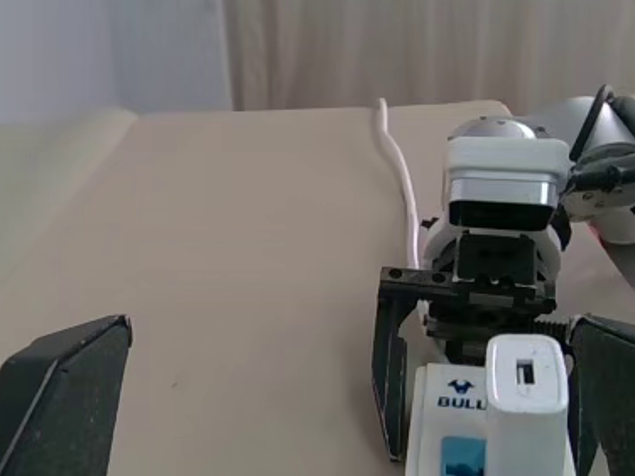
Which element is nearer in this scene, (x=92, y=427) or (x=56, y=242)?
(x=92, y=427)

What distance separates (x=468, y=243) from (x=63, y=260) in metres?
0.31

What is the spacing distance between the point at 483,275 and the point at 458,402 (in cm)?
6.2

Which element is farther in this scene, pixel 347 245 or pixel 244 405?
pixel 347 245

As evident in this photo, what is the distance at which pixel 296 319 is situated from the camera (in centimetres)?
38.8

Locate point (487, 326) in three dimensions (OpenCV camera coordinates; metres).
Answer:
(0.079, 0.042, 0.313)

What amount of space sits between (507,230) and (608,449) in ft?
0.70

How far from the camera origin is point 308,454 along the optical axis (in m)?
0.29

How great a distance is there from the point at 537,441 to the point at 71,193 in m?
0.51

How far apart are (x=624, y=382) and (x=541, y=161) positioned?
20.6 cm

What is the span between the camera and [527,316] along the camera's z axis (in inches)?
11.86

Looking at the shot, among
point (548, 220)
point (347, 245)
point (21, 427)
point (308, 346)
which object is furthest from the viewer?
point (347, 245)

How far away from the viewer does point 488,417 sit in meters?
0.21

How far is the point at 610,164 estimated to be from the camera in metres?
0.36

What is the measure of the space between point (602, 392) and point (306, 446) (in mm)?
216

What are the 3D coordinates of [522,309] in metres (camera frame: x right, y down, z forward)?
(0.091, 0.032, 0.297)

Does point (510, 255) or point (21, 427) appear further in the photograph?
point (510, 255)

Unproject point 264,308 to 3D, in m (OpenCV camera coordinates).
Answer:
(-0.033, 0.043, 0.404)

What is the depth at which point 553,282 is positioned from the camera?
30.5 centimetres

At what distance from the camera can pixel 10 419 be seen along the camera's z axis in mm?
66

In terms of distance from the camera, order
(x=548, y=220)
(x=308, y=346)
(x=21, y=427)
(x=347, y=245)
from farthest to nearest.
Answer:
(x=347, y=245) > (x=308, y=346) > (x=548, y=220) > (x=21, y=427)

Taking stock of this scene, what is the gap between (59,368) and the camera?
76mm

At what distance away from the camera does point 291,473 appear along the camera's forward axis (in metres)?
0.28
